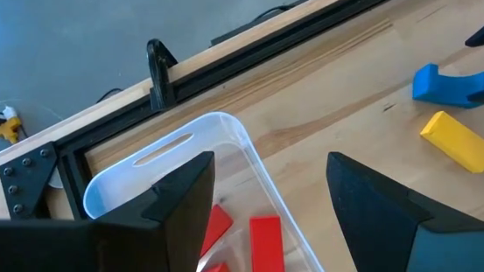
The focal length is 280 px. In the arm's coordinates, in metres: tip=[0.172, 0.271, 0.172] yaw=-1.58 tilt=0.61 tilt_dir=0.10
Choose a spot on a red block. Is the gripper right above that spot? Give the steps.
Red block: pixel (268, 259)
Going straight down, the gripper lands at: (274, 183)
Error right in the image ≈ -0.008 m
Error up in the image ≈ -0.069 m
Image right, in the arm's axes = (cos(yaw), sin(yaw)) = (cos(-1.58), sin(-1.58)) = (-0.009, -1.000)
Image up, in the arm's axes = (-sin(yaw), cos(yaw)) = (1.000, -0.009)
Move = error right × image right + error up × image up = -0.008 × (-0.009, -1.000) + (-0.069) × (1.000, -0.009) = (-0.069, 0.009) m
Goal = tip + move = (0.172, 0.271) + (-0.069, 0.009) = (0.103, 0.280) m
Distance to move = √((-0.069)² + 0.009²) = 0.070 m
Lined up (within 0.02 m)? 0.070 ≥ 0.02, so no
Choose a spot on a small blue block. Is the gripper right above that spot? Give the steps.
Small blue block: pixel (443, 89)
Going straight down, the gripper lands at: (274, 183)
Error right in the image ≈ 0.175 m
Error up in the image ≈ 0.091 m
Image right, in the arm's axes = (cos(yaw), sin(yaw)) = (cos(-1.58), sin(-1.58)) = (-0.009, -1.000)
Image up, in the arm's axes = (-sin(yaw), cos(yaw)) = (1.000, -0.009)
Move = error right × image right + error up × image up = 0.175 × (-0.009, -1.000) + 0.091 × (1.000, -0.009) = (0.089, -0.176) m
Goal = tip + move = (0.172, 0.271) + (0.089, -0.176) = (0.261, 0.095) m
Distance to move = √(0.089² + (-0.176)²) = 0.197 m
Lined up (within 0.02 m)? 0.197 ≥ 0.02, so no
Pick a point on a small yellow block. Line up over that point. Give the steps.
Small yellow block: pixel (446, 133)
Going straight down, the gripper lands at: (274, 183)
Error right in the image ≈ 0.171 m
Error up in the image ≈ 0.045 m
Image right, in the arm's axes = (cos(yaw), sin(yaw)) = (cos(-1.58), sin(-1.58)) = (-0.009, -1.000)
Image up, in the arm's axes = (-sin(yaw), cos(yaw)) = (1.000, -0.009)
Move = error right × image right + error up × image up = 0.171 × (-0.009, -1.000) + 0.045 × (1.000, -0.009) = (0.043, -0.171) m
Goal = tip + move = (0.172, 0.271) + (0.043, -0.171) = (0.215, 0.100) m
Distance to move = √(0.043² + (-0.171)²) = 0.176 m
Lined up before the move (within 0.02 m)? 0.176 ≥ 0.02, so no
